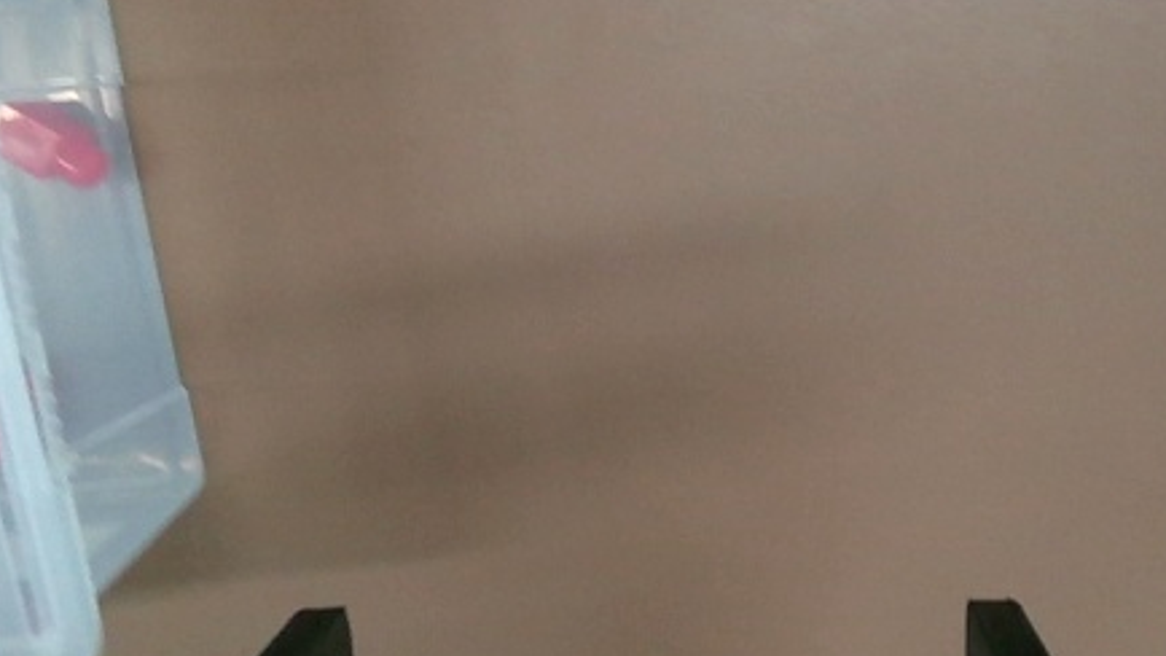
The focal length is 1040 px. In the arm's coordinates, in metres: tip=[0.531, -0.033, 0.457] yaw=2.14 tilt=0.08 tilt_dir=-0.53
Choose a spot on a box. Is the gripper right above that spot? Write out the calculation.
Box: at (28, 412)
Spot straight below the gripper: (757, 228)
Offset right in the picture ≈ -0.314 m
Offset up in the picture ≈ -0.055 m
Picture right, in the arm's axes = (cos(yaw), sin(yaw)) = (cos(2.14), sin(2.14)) = (-0.539, 0.842)
Picture up, in the arm's axes = (-sin(yaw), cos(yaw)) = (-0.842, -0.539)
Move = offset right × picture right + offset up × picture up = -0.314 × (-0.539, 0.842) + (-0.055) × (-0.842, -0.539) = (0.216, -0.235) m
Goal = tip + move = (0.531, -0.033) + (0.216, -0.235) = (0.747, -0.268) m
Length of the move = √(0.216² + (-0.235)²) = 0.319 m
Lined up (within 0.02 m)? 0.319 ≥ 0.02, so no
